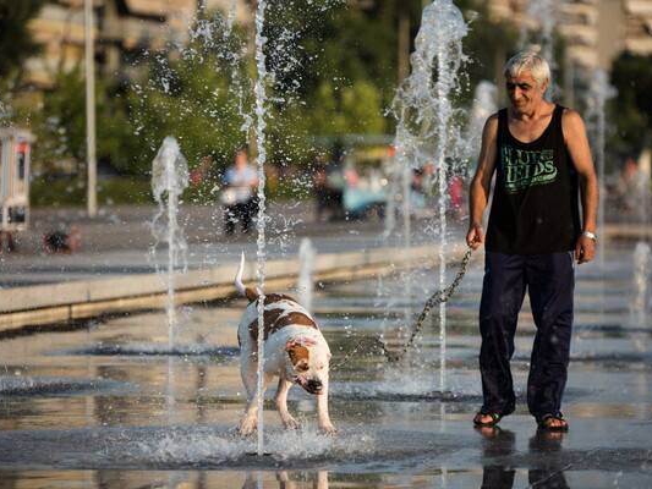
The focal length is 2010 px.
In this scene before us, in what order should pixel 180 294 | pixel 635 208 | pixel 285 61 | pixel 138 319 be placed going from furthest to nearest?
pixel 635 208, pixel 285 61, pixel 180 294, pixel 138 319

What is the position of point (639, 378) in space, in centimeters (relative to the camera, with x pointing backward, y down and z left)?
(-1172, 78, -182)

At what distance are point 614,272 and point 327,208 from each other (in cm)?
2788

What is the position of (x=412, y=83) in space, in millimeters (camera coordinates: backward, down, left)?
(-19315, -1542, -833)

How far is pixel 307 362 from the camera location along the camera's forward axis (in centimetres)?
816

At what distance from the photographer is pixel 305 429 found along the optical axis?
8.66 metres

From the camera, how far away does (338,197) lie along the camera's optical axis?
54470 mm

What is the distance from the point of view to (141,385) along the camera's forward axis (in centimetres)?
1108

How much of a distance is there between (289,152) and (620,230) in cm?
3293

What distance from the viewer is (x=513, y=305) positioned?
9.11 meters

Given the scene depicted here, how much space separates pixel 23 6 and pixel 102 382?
164 feet

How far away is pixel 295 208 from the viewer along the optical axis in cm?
6687

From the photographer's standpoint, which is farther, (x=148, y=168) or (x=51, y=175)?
(x=148, y=168)

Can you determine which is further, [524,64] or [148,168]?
[148,168]

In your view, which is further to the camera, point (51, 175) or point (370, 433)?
point (51, 175)

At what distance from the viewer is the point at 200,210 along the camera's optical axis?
57522 mm

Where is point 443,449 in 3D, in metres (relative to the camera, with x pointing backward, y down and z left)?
(-8.24, 0.84, -0.48)

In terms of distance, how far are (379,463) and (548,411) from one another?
1448mm

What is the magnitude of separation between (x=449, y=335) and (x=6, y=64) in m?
43.3

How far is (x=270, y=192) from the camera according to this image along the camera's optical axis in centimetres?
6825

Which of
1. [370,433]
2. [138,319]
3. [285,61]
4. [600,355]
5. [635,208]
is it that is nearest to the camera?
[370,433]

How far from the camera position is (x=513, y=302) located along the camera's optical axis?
9104 mm

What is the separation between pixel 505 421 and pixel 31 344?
542 cm
